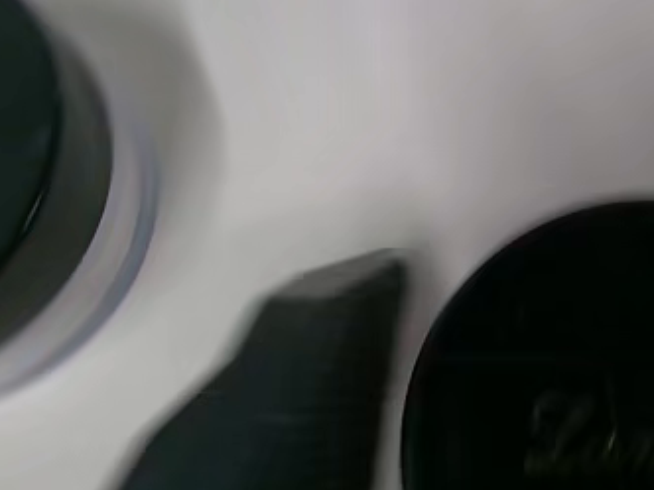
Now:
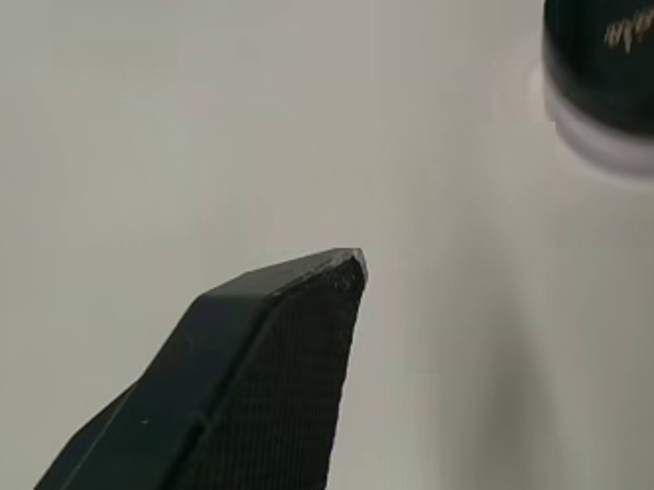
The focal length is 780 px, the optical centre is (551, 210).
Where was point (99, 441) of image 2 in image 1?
on the gripper
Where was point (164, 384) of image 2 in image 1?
on the gripper
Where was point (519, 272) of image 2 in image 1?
out of view
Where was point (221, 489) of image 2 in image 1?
on the gripper
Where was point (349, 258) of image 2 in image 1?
on the gripper
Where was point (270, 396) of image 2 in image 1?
on the gripper
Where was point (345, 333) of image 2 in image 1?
on the gripper
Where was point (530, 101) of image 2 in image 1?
out of view
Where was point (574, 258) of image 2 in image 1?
out of view
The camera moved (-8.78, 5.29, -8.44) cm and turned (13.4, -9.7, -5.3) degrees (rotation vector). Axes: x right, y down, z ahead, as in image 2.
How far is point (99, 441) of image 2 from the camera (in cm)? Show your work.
Same point in image 1: it moves with the camera, so can't triangulate
Depth ≈ 5.9 cm
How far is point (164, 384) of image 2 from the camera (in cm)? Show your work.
Same point in image 1: it moves with the camera, so can't triangulate
Depth ≈ 6.3 cm
